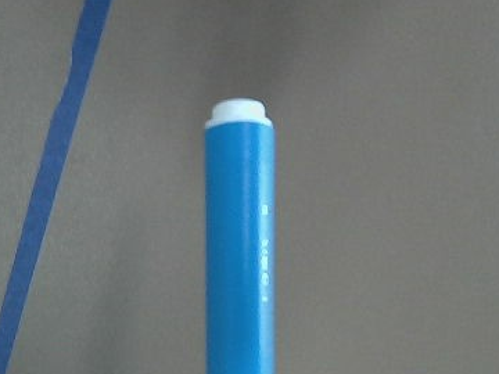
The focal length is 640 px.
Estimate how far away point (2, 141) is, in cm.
27.1
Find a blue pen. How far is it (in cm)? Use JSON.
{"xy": [240, 137], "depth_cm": 12.3}
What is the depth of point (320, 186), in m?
0.300
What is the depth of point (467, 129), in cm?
29.7
